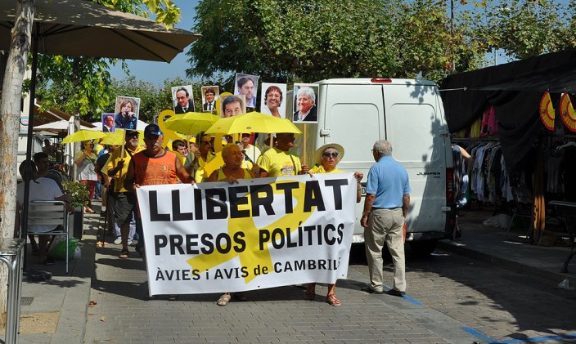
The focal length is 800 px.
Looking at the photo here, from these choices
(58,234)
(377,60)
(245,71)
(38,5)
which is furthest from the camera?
(245,71)

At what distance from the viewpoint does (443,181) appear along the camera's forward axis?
40.6 ft

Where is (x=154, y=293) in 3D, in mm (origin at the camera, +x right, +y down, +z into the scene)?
(-1505, 1372, 9023)

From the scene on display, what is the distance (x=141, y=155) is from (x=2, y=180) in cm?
365

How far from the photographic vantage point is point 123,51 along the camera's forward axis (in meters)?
10.1

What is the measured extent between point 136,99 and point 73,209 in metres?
4.17

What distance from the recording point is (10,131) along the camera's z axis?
714 cm

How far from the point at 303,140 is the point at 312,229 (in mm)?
3450

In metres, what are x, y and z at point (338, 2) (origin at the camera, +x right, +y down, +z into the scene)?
(1.65, -5.54, 26.12)

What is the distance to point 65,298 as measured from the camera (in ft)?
28.4

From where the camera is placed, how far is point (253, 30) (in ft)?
76.1

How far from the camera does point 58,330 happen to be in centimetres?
720

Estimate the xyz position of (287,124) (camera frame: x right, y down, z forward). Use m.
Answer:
(0.00, -0.56, 9.40)

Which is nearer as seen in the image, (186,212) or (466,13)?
(186,212)

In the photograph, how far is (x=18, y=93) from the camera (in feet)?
23.9

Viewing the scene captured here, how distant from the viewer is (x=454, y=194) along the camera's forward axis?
1242cm

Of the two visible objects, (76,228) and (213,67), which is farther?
(213,67)

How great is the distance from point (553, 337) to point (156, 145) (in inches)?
217

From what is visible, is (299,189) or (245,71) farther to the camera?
(245,71)

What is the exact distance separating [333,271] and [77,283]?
309 centimetres

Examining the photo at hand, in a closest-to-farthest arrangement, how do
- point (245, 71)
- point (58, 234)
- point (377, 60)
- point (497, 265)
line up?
point (58, 234), point (497, 265), point (377, 60), point (245, 71)

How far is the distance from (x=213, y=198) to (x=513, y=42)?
23169 mm

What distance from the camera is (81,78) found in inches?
957
